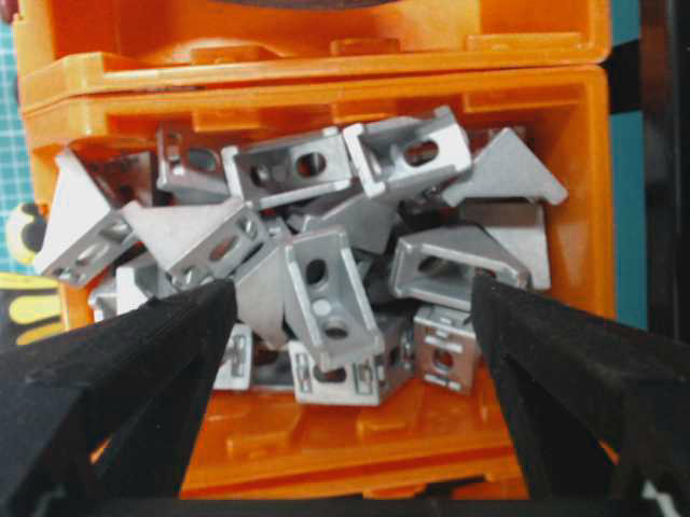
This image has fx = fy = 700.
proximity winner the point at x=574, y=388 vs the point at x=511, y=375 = point at x=574, y=388
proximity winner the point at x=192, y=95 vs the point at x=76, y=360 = point at x=76, y=360
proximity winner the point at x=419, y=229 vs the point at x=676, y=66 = point at x=676, y=66
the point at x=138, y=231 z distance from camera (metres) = 0.19
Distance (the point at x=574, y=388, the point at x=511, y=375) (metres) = 0.03
